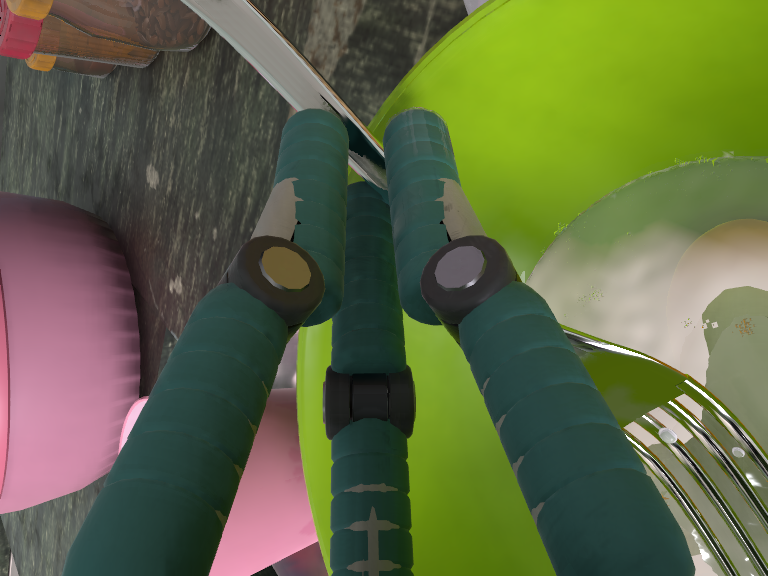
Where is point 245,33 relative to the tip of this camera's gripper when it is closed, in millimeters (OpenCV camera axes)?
(-27, -37, 11)

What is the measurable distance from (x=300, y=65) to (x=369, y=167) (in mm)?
27

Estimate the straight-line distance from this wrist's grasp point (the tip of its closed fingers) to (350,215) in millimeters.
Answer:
7

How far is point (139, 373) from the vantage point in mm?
453

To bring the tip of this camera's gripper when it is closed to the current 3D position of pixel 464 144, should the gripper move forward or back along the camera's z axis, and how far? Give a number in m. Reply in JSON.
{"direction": "forward", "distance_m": 0.031}

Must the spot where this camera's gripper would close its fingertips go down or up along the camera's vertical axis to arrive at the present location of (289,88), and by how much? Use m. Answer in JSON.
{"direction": "up", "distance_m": 0.024}

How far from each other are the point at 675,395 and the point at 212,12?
0.438 ft

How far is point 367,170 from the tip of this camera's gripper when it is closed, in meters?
0.010

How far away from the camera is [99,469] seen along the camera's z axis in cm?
46.4

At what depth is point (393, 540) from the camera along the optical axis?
0.100 metres

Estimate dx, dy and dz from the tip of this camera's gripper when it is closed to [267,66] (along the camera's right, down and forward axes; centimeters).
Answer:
(-2.3, -3.0, 1.2)

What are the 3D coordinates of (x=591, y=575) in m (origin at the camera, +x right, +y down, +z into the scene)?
(0.020, 0.028, 0.061)

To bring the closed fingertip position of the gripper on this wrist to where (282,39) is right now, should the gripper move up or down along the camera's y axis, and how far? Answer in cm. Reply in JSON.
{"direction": "up", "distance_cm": 3.4}

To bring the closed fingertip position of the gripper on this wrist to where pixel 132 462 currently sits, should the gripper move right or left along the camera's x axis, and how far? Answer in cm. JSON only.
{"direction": "left", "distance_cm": 2.3}

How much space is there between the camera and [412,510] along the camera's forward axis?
0.183 metres

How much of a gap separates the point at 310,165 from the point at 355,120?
0.027m

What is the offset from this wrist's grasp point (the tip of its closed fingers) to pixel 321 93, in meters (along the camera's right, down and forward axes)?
(-0.010, -0.022, 0.007)

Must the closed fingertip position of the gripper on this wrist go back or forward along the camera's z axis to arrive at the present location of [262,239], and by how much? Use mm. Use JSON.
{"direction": "back", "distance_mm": 38}

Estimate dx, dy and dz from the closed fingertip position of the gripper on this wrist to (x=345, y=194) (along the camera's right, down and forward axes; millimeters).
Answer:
(-3, 3, -13)

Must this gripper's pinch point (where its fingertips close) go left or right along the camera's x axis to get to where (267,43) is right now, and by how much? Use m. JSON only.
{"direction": "left", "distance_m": 0.022}
